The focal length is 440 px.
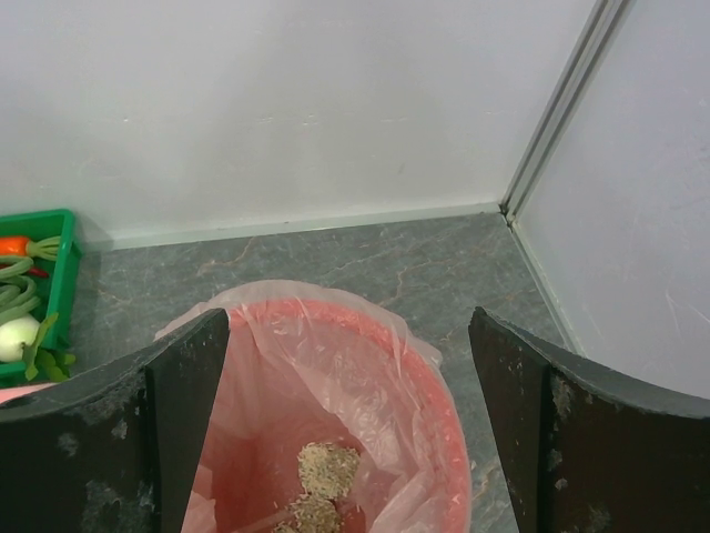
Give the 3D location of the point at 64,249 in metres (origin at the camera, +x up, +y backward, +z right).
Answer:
(0.024, -0.572, -0.384)

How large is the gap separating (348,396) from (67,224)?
481mm

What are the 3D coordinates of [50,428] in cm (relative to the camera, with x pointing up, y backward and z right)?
(-2.4, -6.3, -4.5)

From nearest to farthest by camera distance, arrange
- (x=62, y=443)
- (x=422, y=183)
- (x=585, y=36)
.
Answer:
(x=62, y=443)
(x=585, y=36)
(x=422, y=183)

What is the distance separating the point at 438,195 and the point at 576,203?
21.3 centimetres

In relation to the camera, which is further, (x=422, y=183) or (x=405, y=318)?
(x=422, y=183)

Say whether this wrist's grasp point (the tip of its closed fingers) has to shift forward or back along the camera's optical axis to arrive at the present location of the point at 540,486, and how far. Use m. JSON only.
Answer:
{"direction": "back", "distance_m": 0.053}

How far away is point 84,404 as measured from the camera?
74mm

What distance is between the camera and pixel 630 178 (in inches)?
20.66

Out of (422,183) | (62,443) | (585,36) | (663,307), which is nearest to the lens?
(62,443)

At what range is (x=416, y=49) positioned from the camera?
1.725 ft

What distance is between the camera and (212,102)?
53.3cm

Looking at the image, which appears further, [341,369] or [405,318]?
[405,318]

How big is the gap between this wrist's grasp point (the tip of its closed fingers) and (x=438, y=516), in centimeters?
20.2

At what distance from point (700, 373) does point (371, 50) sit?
1.696 feet

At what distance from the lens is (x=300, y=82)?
533mm

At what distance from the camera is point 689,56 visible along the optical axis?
1.427ft

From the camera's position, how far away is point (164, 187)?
2.039 feet

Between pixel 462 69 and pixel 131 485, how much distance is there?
0.588 meters

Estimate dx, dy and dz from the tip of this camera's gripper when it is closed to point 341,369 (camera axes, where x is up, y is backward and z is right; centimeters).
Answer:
(-7.1, -23.1, -0.8)

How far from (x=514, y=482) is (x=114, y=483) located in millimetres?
94

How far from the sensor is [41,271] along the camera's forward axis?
58.4cm

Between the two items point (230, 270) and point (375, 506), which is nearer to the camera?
point (375, 506)

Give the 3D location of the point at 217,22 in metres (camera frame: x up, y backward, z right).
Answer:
(0.263, -0.462, -0.145)

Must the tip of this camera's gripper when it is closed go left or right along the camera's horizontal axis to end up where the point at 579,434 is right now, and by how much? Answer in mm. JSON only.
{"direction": "right", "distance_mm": 44}

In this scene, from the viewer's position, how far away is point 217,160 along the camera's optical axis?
1.978 ft

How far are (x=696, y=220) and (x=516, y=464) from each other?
0.472m
